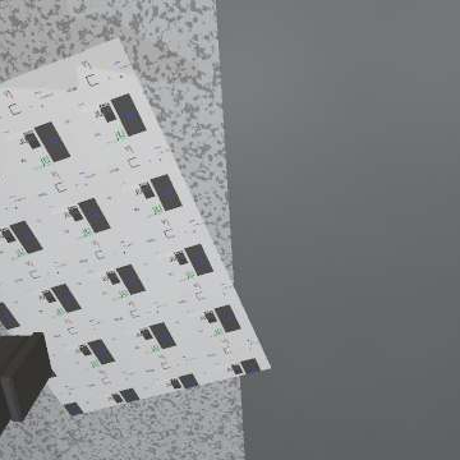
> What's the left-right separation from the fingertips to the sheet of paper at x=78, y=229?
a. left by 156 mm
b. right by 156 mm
a. left by 156 mm
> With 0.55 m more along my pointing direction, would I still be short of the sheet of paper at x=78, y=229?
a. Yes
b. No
b. No
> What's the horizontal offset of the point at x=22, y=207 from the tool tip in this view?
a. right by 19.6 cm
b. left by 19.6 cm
b. left by 19.6 cm
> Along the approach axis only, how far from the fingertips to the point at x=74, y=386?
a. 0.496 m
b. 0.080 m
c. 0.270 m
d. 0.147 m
c. 0.270 m
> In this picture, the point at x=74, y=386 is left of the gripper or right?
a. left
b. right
a. left
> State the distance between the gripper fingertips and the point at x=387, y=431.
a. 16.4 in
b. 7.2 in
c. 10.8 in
a. 16.4 in
